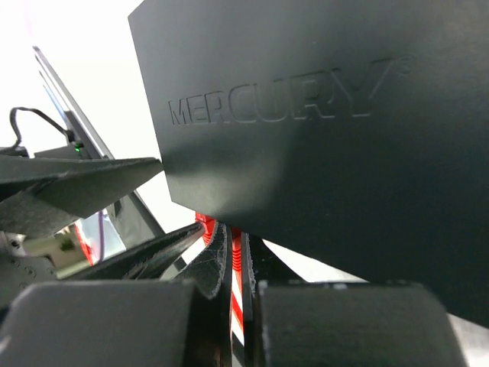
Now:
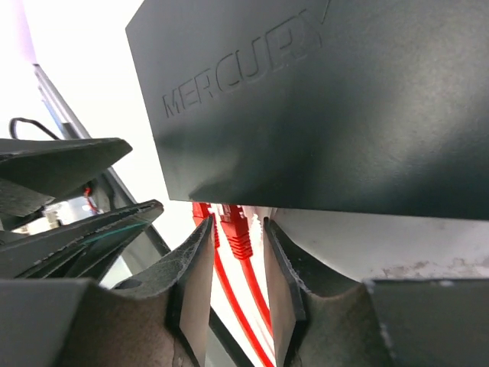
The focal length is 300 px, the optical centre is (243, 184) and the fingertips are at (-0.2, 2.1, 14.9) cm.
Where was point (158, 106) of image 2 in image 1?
[163, 109]
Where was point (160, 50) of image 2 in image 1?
[167, 51]
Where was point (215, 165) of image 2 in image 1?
[223, 189]
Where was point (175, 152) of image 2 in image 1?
[180, 160]
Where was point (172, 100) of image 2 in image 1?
[178, 108]
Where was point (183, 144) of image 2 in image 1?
[190, 157]
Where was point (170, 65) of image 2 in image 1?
[177, 70]
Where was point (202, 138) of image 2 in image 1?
[210, 158]
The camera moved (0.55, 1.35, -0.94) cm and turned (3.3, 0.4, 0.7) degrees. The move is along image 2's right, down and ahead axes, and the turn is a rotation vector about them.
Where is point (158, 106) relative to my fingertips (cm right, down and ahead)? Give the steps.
Match in image 1: (163, 109)
Lens distortion: small
Corrected for the turn = (163, 109) rotated by (-3.3, -0.4, -0.7) degrees = (161, 128)
Disparity in y = 128 - 106 = 22 px
Pixels from centre = 128 - 184 = -56 px
Depth = (focal length * move down - pixels from centre * move ahead) / disparity = (300 * 1.35 - (-56) * (-0.94)) / 22 = (405 - 52.64) / 22 = 352.36 / 22 = 16.0 cm
Right of the camera = (x - centre x) * depth / focal length = (158 - 243) * 16.0 / 300 = -4.5 cm
Down from the camera = (y - centre y) * depth / focal length = (106 - 184) * 16.0 / 300 = -4.2 cm
Offset = (right, down, depth) - fingertips = (-4.5, -4.2, 16.0) - (-0.2, 2.1, 14.9) = (-4.3, -6.3, 1.1) cm
If I closed now, would that point be between the fingertips? no
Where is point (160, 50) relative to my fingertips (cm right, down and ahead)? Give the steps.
Match in image 1: (167, 51)
Lens distortion: small
Corrected for the turn = (167, 51) rotated by (-3.3, -0.4, -0.7) degrees = (165, 72)
Disparity in y = 72 - 50 = 22 px
Pixels from centre = 72 - 184 = -112 px
Depth = (focal length * move down - pixels from centre * move ahead) / disparity = (300 * 1.35 - (-112) * (-0.94)) / 22 = (405 - 105.28) / 22 = 299.72 / 22 = 13.6 cm
Right of the camera = (x - centre x) * depth / focal length = (160 - 243) * 13.6 / 300 = -3.8 cm
Down from the camera = (y - centre y) * depth / focal length = (50 - 184) * 13.6 / 300 = -6.1 cm
Offset = (right, down, depth) - fingertips = (-3.8, -6.1, 13.6) - (-0.2, 2.1, 14.9) = (-3.6, -8.2, -1.3) cm
If I closed now, would that point be between the fingertips? no
